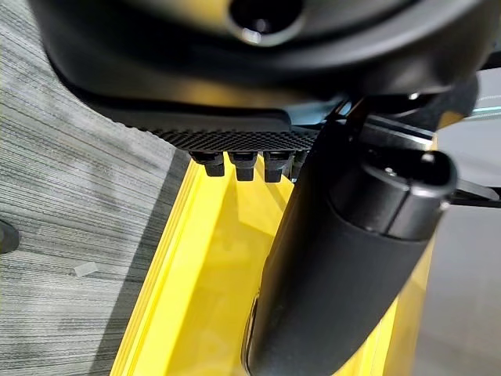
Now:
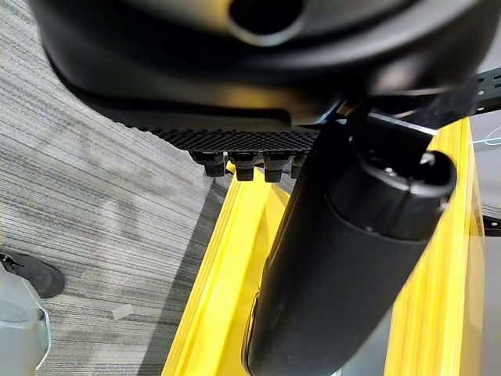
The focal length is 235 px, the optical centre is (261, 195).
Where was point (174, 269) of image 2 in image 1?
[141, 229]
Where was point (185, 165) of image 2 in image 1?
hidden
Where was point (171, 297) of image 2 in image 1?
[138, 256]
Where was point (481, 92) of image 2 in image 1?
hidden
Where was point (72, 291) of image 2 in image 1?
[28, 247]
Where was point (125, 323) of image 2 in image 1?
[90, 281]
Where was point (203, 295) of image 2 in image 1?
[170, 253]
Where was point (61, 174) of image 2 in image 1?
[5, 120]
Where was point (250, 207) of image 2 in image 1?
hidden
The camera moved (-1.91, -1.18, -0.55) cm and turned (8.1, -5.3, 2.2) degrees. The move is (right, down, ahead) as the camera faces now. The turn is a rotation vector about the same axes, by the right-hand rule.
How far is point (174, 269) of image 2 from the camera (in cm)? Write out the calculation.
Match in image 1: (141, 229)
Lens distortion: small
Corrected for the turn = (141, 229) rotated by (-8.1, 5.3, -2.2) degrees = (166, 266)
Shift in x = 166 - 174 = -8 px, too small to triangulate
Depth: about 63.3 cm
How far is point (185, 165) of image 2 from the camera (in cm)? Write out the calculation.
Match in image 1: hidden, so can't triangulate
Depth: about 66.0 cm
